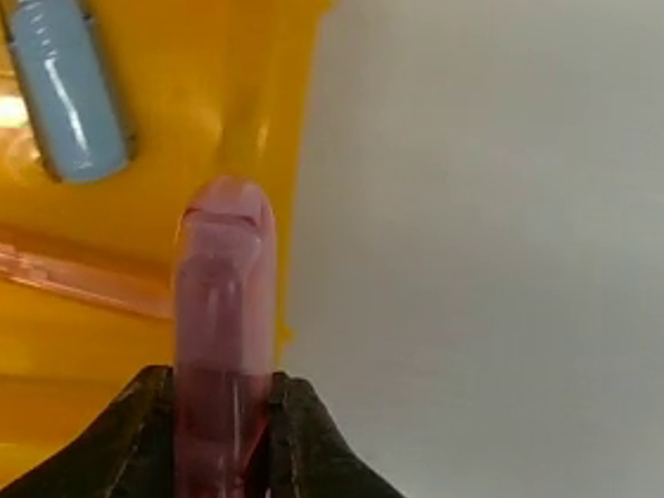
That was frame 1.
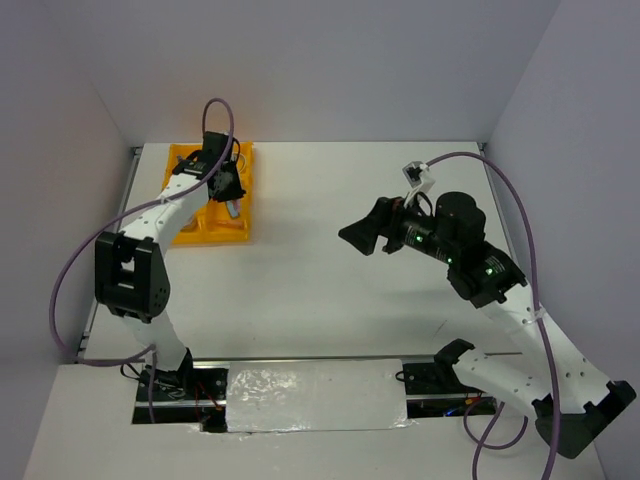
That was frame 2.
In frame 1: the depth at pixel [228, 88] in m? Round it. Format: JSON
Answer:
{"estimate_m": 0.25}
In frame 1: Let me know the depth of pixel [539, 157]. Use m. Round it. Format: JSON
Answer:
{"estimate_m": 0.30}
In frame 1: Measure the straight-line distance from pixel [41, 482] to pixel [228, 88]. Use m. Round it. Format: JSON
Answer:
{"estimate_m": 0.18}
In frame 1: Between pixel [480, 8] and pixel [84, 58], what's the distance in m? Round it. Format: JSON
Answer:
{"estimate_m": 0.12}
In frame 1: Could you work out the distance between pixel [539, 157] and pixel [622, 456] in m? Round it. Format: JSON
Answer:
{"estimate_m": 0.11}
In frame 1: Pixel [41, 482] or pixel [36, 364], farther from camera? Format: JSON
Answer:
{"estimate": "pixel [36, 364]"}
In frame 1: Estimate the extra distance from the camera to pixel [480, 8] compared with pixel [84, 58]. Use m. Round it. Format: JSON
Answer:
{"estimate_m": 0.04}
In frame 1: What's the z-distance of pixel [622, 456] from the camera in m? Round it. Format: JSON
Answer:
{"estimate_m": 0.32}
